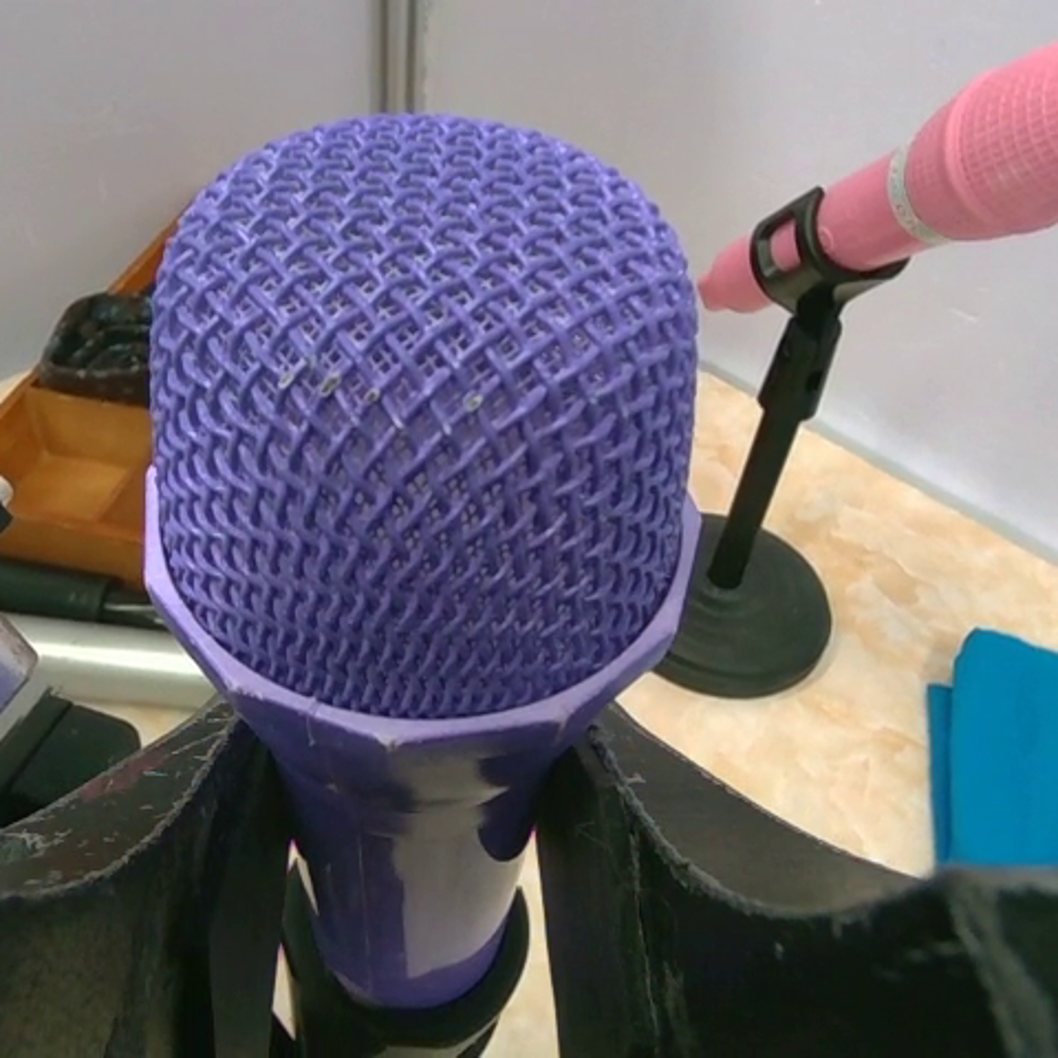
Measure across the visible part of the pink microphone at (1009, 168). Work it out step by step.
True size ≈ 4.2 cm
Edge pixels: (970, 86), (1037, 227)
Size in the image = √((1037 - 970)² + (227 - 86)²) = 156 px
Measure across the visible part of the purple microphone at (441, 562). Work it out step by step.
True size ≈ 4.9 cm
Edge pixels: (145, 553), (687, 570)
Size in the image = √((687 - 145)² + (570 - 553)²) = 542 px
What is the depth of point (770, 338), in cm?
61.7
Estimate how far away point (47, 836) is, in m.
0.08
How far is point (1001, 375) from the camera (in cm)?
53.4
